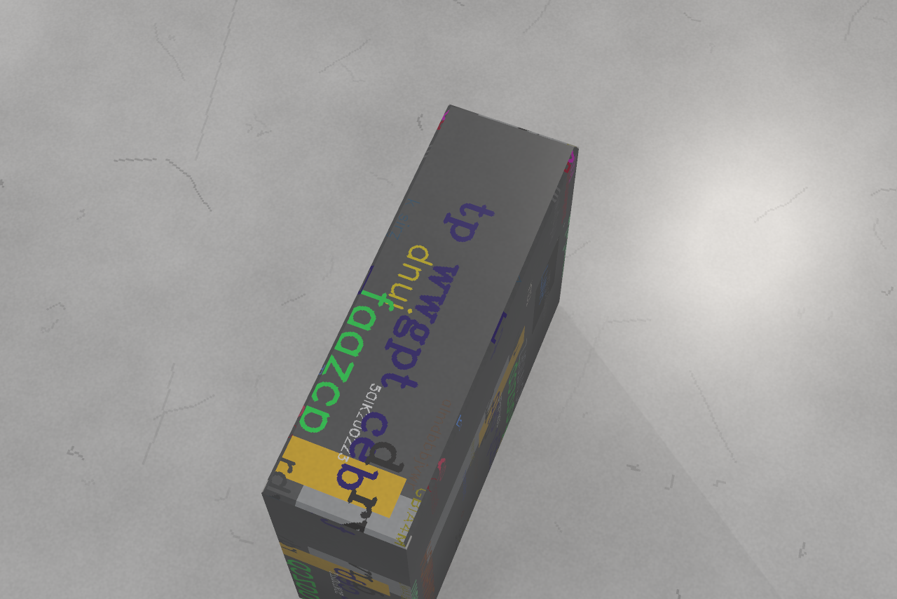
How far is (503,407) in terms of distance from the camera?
32.0 cm

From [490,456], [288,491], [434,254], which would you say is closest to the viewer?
[288,491]

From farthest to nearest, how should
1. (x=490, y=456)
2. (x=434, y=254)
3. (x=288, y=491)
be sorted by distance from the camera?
(x=490, y=456)
(x=434, y=254)
(x=288, y=491)

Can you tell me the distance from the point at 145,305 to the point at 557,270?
0.100 metres

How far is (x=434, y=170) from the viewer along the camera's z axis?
291mm

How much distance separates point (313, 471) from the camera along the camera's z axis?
0.263 metres

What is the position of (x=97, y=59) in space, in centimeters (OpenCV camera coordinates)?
(-9.2, -6.2, 38.8)

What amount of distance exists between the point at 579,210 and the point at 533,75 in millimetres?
42

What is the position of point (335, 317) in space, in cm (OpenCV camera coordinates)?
(-2.7, 0.4, 35.4)

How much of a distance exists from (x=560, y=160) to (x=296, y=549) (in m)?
0.091

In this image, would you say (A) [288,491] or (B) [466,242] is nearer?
(A) [288,491]

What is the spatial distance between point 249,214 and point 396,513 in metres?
0.128

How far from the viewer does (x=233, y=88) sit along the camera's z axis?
384 mm

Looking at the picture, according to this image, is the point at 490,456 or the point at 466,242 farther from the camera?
the point at 490,456

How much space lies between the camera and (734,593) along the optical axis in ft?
1.059

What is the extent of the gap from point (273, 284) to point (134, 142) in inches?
2.18

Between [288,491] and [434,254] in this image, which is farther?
[434,254]

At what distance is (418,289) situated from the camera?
279 millimetres

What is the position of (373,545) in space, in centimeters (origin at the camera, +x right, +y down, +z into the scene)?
(-1.3, 4.3, 26.3)

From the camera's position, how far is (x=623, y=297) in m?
0.355

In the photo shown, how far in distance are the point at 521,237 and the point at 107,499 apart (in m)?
0.118

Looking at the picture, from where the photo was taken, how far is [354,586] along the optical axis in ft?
0.965

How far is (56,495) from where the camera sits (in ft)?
1.097
